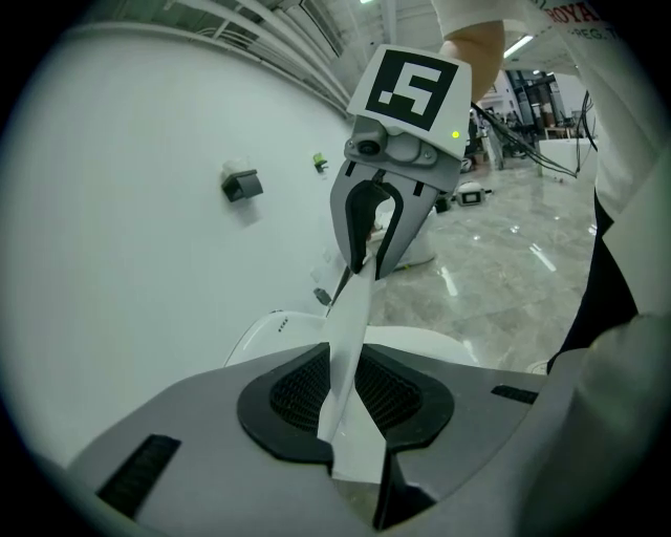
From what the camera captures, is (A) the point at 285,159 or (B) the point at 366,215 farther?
(A) the point at 285,159

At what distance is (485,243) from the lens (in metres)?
1.000

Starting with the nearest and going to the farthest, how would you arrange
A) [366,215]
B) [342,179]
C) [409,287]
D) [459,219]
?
1. [342,179]
2. [366,215]
3. [409,287]
4. [459,219]

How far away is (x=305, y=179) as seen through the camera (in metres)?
1.271

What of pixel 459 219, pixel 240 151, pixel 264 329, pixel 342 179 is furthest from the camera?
pixel 459 219

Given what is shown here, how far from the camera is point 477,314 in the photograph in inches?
26.05

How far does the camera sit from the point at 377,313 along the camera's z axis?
1.020 m

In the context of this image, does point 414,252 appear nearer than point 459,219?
Yes

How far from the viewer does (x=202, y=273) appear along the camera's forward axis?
1.625ft

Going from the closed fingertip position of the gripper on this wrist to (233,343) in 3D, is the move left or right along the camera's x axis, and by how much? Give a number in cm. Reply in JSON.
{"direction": "left", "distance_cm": 44.0}

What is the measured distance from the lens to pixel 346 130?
3.282m

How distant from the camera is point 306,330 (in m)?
0.463

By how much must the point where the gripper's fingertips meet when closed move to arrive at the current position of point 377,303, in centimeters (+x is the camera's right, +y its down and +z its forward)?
(26.2, 21.0, 98.0)

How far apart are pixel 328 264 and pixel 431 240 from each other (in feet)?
2.828

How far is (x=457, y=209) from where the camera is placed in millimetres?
1661

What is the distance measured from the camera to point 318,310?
1.052 metres

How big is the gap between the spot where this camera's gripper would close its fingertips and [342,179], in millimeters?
145

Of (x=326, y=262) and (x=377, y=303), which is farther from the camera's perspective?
(x=326, y=262)

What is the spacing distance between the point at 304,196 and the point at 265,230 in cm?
55.3

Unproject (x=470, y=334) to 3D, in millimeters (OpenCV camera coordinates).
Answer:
(635, 330, 609)

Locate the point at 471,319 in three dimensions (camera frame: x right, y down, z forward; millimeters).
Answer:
(682, 275, 663)

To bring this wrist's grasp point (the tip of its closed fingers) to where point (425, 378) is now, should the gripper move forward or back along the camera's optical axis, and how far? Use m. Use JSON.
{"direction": "back", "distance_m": 0.053}

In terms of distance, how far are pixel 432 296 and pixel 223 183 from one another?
131.4 cm

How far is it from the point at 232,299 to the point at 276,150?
1.096 metres

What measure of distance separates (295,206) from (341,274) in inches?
28.15

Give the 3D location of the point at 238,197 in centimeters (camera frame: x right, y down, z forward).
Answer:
(-49.6, -33.7, 66.3)

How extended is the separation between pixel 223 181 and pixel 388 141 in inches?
33.31
